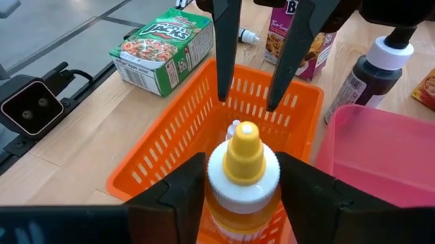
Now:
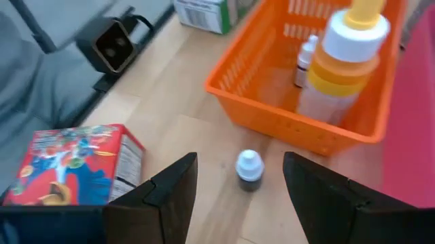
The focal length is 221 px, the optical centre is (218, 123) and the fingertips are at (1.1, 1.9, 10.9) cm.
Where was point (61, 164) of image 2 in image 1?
out of view
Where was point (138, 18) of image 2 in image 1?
[76, 73]
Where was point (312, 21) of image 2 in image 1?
[252, 98]
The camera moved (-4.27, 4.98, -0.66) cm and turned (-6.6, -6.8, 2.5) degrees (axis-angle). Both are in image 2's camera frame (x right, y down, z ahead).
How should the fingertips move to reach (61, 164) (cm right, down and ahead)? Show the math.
Match in image 1: out of view, so can't triangulate
Depth by eye ≈ 15.2 cm
Right of the camera ≈ -11.0 cm
Down from the camera ≈ 2.9 cm
Offset = (right, down, depth) − fingertips = (-11.0, 2.9, 15.2) − (1.1, 1.9, 10.9) = (-12.1, 1.0, 4.3) cm
Would closing now pinch that exact spot? no
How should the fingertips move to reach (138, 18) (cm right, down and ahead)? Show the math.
Match in image 1: (76, 73)
Lens distortion: small
Without the rotation = (76, 73) rotated by (6.6, 6.8, -2.5) degrees = (105, 55)
Disparity in y = 55 − 18 = 37 px
Pixels from centre = 55 − 123 = -68 px
Depth = (focal length × move down − pixels from centre × move ahead) / disparity = (221 × 4.98 − (-68) × (-0.66)) / 37 = (1100.58 − 44.88) / 37 = 1055.7 / 37 = 28.5 cm
Right of the camera ≈ -10.5 cm
Down from the camera ≈ -13.7 cm
Offset = (right, down, depth) − fingertips = (-10.5, -13.7, 28.5) − (1.1, 1.9, 10.9) = (-11.6, -15.6, 17.6) cm
Would closing now pinch that exact spot? no
